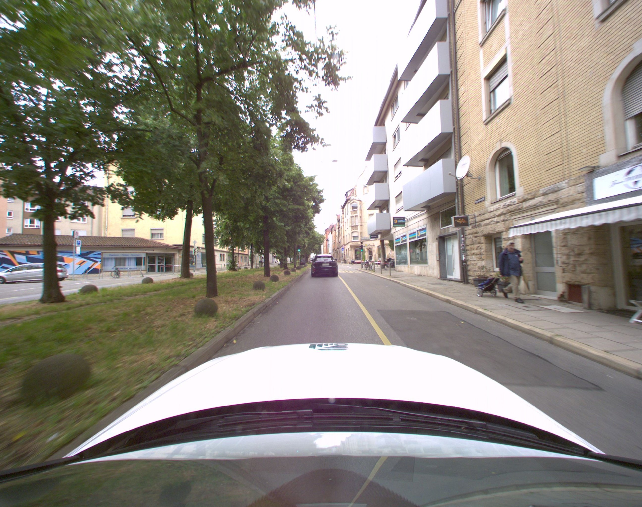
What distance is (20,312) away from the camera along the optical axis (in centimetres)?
597

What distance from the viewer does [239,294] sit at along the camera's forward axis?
821 centimetres

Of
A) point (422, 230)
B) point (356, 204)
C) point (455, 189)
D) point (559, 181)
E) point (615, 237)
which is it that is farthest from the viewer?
point (356, 204)

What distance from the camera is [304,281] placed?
14361 millimetres

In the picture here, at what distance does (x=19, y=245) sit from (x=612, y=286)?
129ft

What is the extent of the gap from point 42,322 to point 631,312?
1235cm

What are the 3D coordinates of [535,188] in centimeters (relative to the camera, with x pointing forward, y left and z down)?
(745, -652, -195)

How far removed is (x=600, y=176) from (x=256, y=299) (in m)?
9.31

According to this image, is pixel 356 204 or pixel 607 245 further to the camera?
pixel 356 204

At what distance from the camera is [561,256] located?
21.8 ft

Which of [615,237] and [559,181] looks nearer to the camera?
[615,237]

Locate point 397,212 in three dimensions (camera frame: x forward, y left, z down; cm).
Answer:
(2102, -630, -341)

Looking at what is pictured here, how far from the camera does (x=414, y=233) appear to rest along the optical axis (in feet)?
57.2

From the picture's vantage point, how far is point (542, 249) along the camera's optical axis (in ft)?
26.3

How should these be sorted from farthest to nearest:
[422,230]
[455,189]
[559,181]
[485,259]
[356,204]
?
[356,204]
[422,230]
[455,189]
[485,259]
[559,181]

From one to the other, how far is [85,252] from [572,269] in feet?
121

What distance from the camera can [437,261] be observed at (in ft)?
46.0

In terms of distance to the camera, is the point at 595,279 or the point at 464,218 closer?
the point at 595,279

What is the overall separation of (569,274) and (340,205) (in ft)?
209

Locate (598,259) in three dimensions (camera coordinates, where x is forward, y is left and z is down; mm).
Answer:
(5878, -6681, 174)

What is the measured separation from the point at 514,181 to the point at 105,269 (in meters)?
35.2

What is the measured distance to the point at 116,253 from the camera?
86.7 feet

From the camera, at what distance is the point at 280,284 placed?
1172 centimetres
